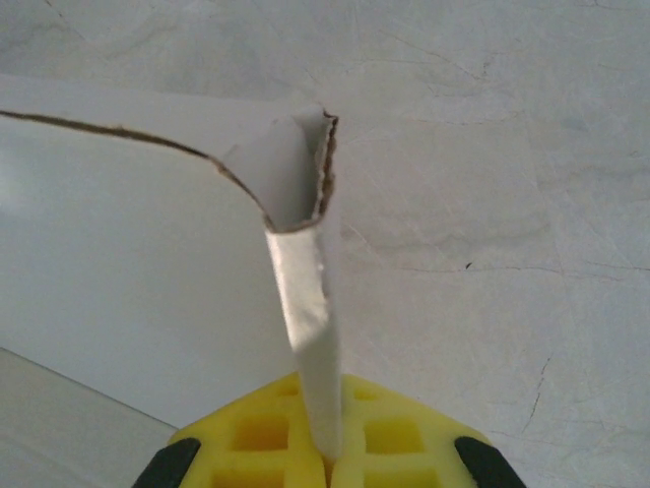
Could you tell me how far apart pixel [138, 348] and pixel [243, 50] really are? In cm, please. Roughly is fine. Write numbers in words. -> Sixteen centimetres.
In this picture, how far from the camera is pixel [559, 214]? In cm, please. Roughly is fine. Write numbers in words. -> Twenty centimetres.
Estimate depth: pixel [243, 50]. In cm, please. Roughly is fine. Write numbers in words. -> Twenty centimetres.
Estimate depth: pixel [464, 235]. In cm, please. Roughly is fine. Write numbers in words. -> Twenty centimetres.
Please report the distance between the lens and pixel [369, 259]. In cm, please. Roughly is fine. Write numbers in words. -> Twenty-one centimetres.
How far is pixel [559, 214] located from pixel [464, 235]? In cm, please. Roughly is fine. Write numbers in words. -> Five centimetres.
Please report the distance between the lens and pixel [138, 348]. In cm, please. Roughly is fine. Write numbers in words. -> Twenty centimetres.
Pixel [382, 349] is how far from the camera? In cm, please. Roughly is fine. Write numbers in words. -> Twenty-one centimetres.
